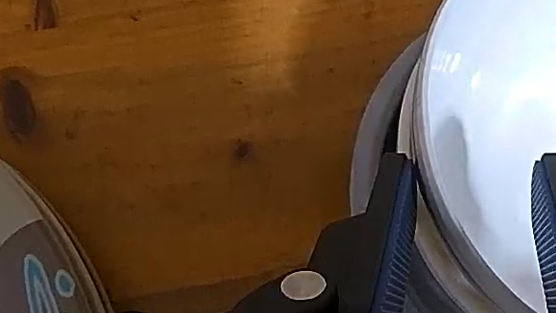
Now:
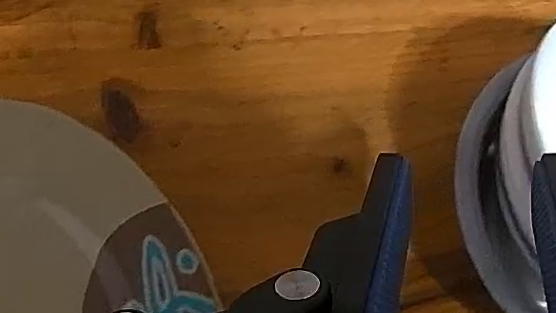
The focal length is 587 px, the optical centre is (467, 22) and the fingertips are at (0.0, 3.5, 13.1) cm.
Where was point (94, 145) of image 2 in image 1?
out of view
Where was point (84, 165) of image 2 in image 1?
out of view
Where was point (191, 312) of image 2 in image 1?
out of view
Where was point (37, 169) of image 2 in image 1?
out of view
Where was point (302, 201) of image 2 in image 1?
[203, 194]
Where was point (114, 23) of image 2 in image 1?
[11, 3]
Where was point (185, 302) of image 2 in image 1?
out of view
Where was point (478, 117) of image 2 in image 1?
[391, 83]
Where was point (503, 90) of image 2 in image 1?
[418, 48]
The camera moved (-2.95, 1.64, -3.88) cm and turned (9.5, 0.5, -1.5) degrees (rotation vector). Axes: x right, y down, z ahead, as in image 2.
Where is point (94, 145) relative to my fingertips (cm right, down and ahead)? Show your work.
In image 1: out of view, so can't triangulate
Estimated depth ~ 14.9 cm
Right of the camera ~ -11.3 cm
Down from the camera ~ 3.7 cm
From the fingertips = (right, down, depth) - fingertips = (-11.3, 3.7, 14.9) - (0.0, 3.5, 13.1) = (-11.3, 0.2, 1.8) cm
Between the fingers? no
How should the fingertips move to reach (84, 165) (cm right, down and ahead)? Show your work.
In image 1: out of view, so can't triangulate
Estimated depth ~ 14.6 cm
Right of the camera ~ -11.6 cm
Down from the camera ~ 4.3 cm
From the fingertips = (right, down, depth) - fingertips = (-11.6, 4.3, 14.6) - (0.0, 3.5, 13.1) = (-11.6, 0.8, 1.5) cm
Between the fingers? no
